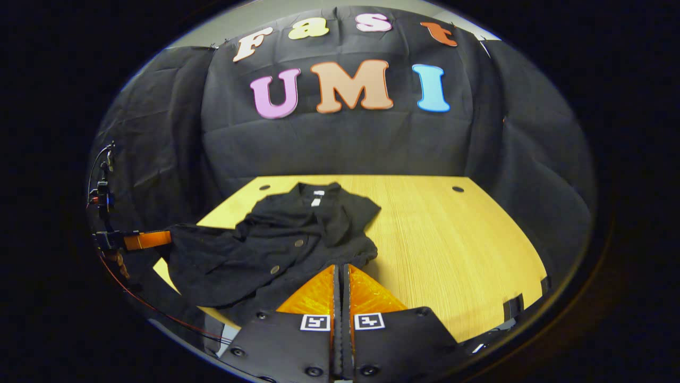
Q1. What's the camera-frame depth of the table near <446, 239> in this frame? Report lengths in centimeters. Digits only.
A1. 35.6

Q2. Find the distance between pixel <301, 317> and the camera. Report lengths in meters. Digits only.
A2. 0.068

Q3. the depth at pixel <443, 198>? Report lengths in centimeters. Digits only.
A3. 54.8

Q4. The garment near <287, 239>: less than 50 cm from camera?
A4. yes

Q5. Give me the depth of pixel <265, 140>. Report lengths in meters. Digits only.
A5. 0.804

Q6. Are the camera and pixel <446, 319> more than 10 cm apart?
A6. yes

